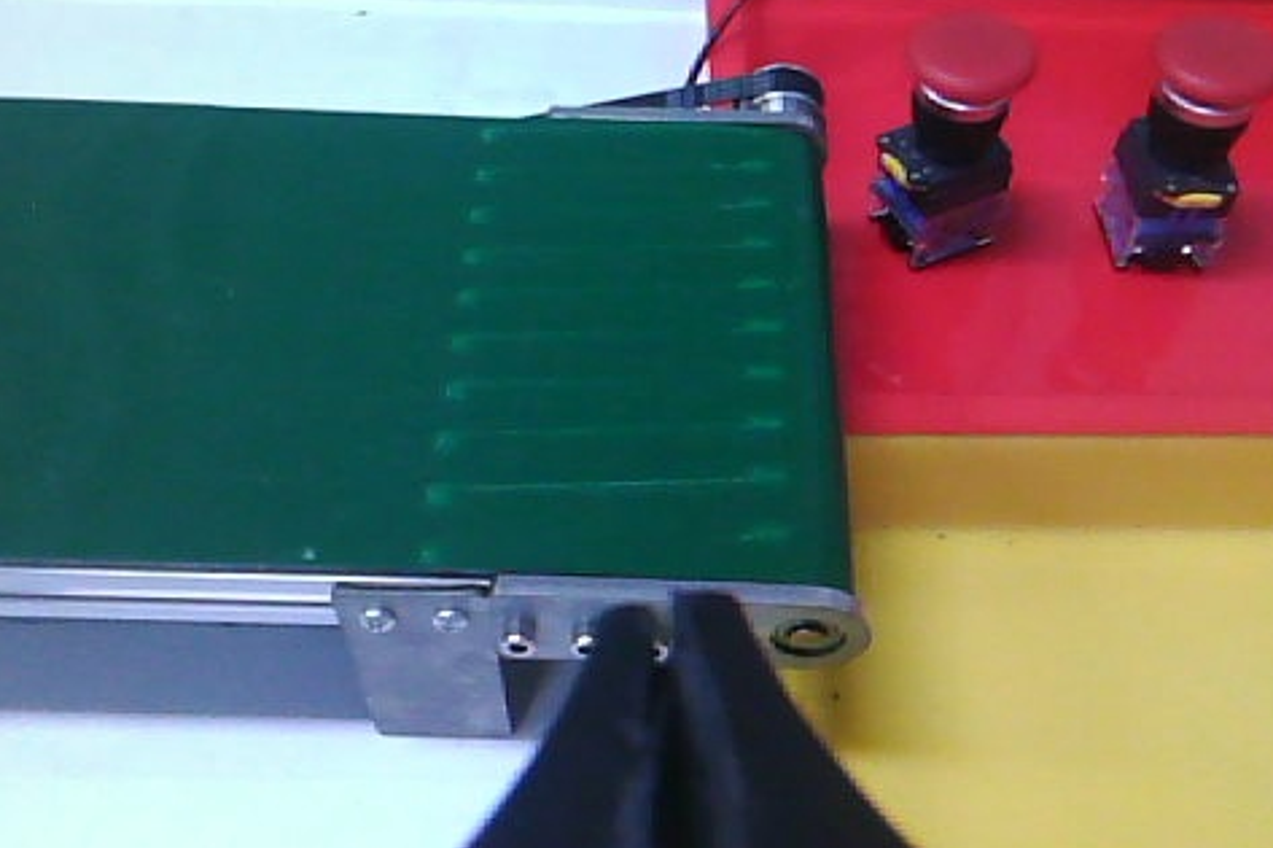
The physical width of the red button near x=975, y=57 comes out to 4 cm.
